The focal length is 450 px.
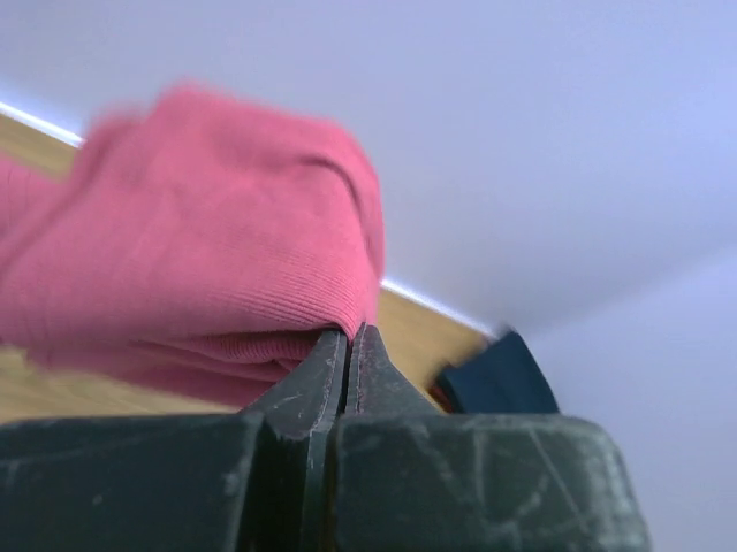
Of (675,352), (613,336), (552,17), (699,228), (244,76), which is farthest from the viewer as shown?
(613,336)

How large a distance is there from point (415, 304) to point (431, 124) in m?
0.404

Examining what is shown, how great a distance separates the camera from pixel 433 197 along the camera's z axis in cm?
70.5

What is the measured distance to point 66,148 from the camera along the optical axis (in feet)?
1.938

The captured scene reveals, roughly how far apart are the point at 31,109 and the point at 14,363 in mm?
342

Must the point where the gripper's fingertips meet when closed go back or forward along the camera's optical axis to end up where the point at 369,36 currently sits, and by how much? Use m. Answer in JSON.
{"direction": "forward", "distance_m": 0.353}

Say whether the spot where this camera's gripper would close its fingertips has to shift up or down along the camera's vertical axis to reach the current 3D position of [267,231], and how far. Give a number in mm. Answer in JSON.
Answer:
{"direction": "up", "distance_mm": 34}

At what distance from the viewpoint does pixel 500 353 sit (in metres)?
0.904

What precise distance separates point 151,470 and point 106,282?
139mm

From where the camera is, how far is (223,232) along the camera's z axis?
6.19 inches

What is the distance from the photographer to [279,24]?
0.493 metres

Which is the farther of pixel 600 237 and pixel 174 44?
pixel 600 237

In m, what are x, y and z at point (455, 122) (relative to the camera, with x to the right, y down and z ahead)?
(0.111, -0.212, 0.594)

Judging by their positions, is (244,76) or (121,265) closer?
(121,265)

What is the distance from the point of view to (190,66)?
20.98 inches

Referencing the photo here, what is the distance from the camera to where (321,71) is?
1.764 feet

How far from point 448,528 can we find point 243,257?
0.426ft

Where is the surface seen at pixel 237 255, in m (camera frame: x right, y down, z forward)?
(-0.044, -0.009, 0.148)

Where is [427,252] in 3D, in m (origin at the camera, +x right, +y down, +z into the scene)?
(0.101, -0.054, 0.816)

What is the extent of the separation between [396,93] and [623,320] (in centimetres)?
68.3

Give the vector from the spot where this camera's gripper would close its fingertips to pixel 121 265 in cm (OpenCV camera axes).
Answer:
(-7.9, -2.2, 0.2)

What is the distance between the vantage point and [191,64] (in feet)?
1.749

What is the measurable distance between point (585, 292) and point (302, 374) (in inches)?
36.70

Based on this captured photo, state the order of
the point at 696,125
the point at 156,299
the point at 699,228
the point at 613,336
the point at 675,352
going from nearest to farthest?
the point at 156,299 → the point at 696,125 → the point at 699,228 → the point at 675,352 → the point at 613,336

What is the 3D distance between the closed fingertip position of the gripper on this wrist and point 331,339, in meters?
0.027

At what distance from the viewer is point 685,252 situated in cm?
80.4

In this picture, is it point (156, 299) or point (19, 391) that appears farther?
point (19, 391)
